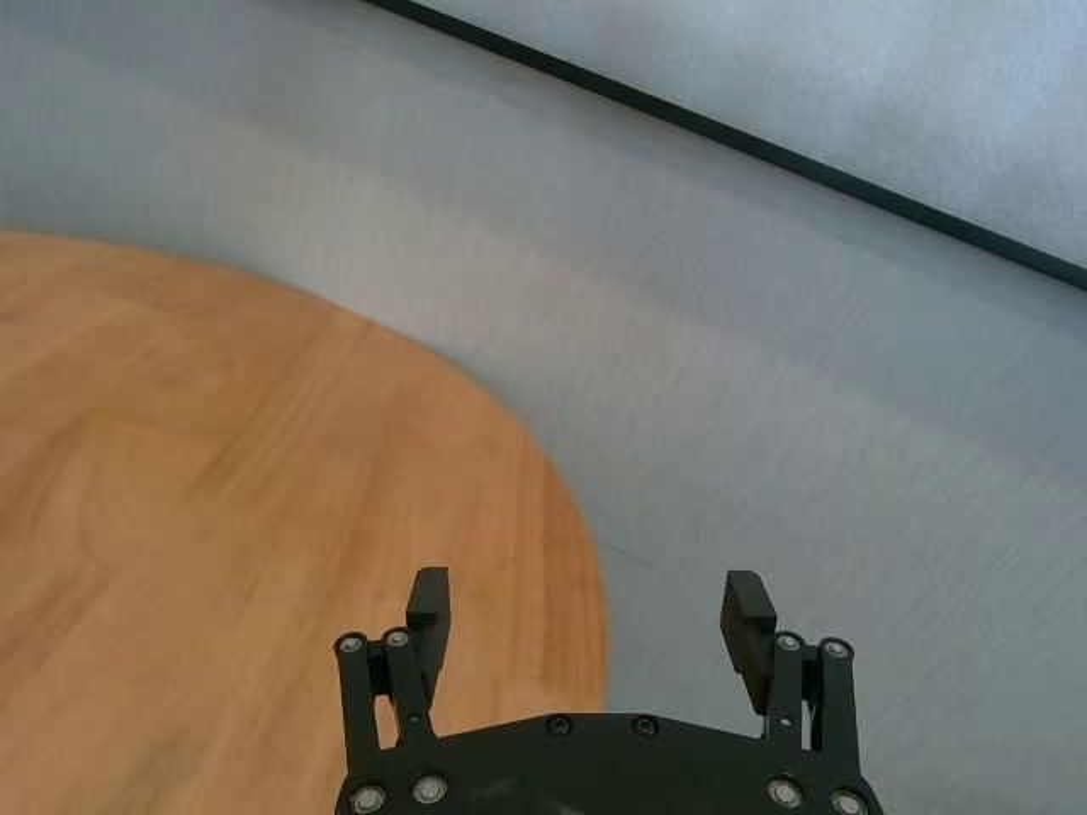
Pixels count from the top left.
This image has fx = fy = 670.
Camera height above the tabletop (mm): 253
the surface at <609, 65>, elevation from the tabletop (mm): 257
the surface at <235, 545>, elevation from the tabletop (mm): 0
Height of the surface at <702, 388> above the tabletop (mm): 64
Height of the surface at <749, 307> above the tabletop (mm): 138
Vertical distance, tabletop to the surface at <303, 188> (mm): 87
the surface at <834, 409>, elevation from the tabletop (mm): 91
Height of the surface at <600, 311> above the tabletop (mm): 89
